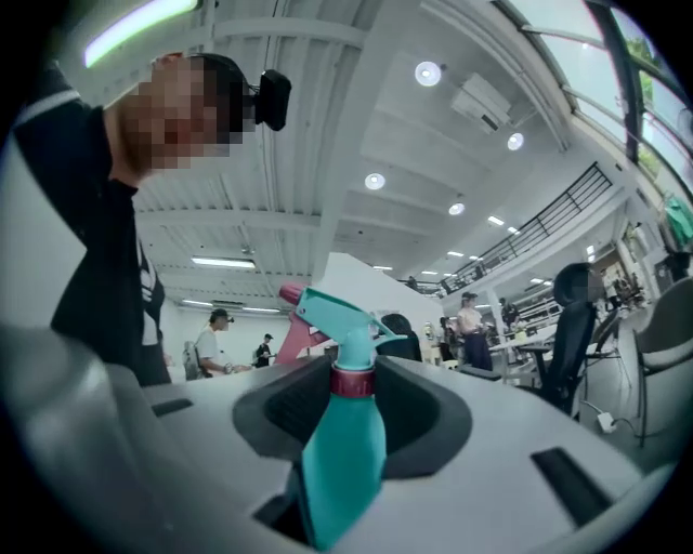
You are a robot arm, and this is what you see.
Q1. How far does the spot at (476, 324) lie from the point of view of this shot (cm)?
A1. 217 centimeters

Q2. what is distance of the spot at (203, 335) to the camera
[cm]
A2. 126 centimeters

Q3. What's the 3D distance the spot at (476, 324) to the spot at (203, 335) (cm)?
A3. 361 centimeters

